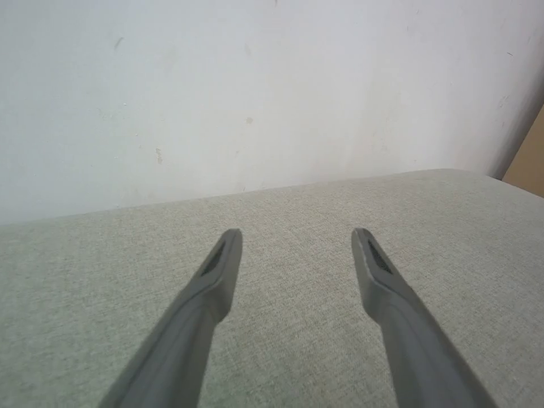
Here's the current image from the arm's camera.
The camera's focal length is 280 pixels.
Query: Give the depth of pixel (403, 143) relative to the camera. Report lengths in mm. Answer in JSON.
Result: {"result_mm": 586}
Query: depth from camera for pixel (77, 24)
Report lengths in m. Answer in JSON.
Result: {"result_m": 0.281}
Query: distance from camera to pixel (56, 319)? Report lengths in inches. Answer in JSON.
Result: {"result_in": 6.2}
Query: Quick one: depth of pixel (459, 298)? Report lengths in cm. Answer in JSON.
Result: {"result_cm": 17.6}
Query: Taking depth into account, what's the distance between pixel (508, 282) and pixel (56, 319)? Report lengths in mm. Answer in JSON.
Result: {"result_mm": 292}
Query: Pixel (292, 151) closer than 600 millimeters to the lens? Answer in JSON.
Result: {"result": true}
